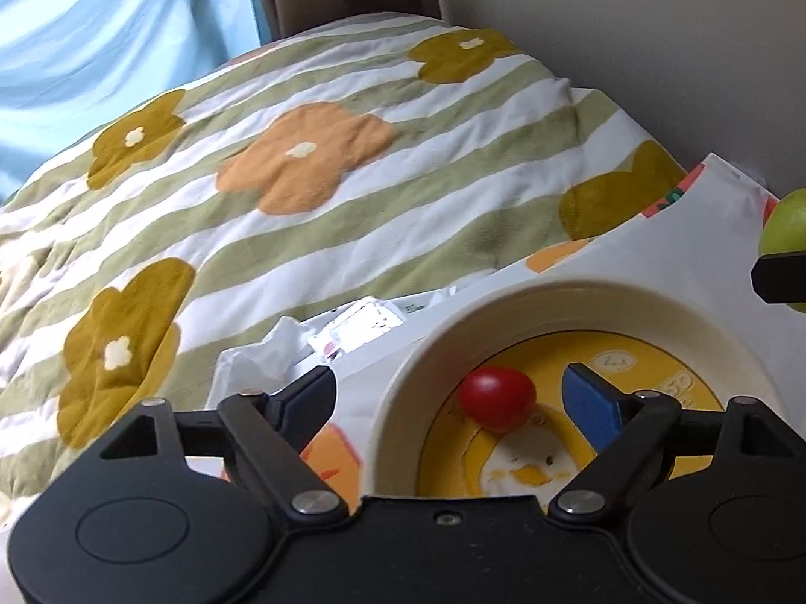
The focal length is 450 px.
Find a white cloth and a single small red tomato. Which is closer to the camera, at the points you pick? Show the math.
White cloth: at (728, 239), depth ≈ 27.3 cm
Single small red tomato: at (497, 399), depth ≈ 19.8 cm
Comparison: 19.8 < 27.3
Closer to the camera: single small red tomato
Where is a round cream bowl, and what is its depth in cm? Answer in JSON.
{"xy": [396, 396], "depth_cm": 19.3}
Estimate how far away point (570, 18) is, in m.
0.844
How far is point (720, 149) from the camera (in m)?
0.714
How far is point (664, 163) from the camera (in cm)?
56.3
